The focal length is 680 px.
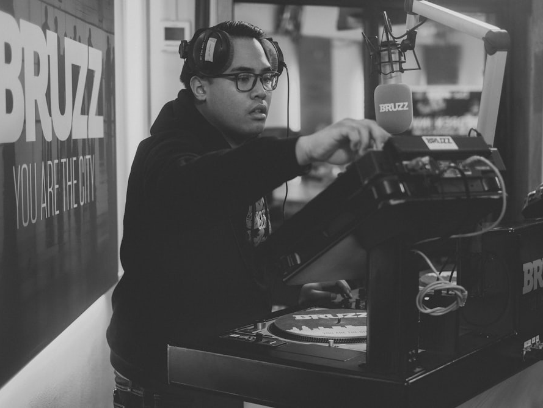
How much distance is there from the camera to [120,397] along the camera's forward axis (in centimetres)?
150

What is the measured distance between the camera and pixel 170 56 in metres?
3.72

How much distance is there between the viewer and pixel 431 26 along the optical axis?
671 cm

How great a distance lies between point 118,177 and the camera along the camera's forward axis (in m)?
3.24

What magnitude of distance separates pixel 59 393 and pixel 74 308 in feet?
0.87

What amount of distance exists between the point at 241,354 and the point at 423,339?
30cm

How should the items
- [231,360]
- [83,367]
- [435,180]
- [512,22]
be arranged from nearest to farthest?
[435,180] → [231,360] → [83,367] → [512,22]

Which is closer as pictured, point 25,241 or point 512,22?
point 25,241

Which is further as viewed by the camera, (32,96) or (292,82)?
(292,82)

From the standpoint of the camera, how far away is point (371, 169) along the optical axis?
87 cm

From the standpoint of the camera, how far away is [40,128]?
185 cm

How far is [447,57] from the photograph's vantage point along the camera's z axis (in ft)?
21.8

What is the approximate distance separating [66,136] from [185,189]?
3.76ft

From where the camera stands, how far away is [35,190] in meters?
1.79

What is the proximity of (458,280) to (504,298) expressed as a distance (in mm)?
91

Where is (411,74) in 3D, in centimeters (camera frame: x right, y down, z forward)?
(126, -116, 616)

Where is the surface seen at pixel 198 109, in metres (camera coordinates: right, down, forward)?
(-0.17, -0.22, 1.56)

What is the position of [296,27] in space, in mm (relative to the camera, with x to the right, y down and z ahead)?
(300, -2107, 8191)

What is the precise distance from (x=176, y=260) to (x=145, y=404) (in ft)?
1.00

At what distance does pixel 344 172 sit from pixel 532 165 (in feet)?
12.7

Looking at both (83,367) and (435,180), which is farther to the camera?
(83,367)

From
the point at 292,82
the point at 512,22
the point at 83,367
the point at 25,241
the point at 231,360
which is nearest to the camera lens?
the point at 231,360

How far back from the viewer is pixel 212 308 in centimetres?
143
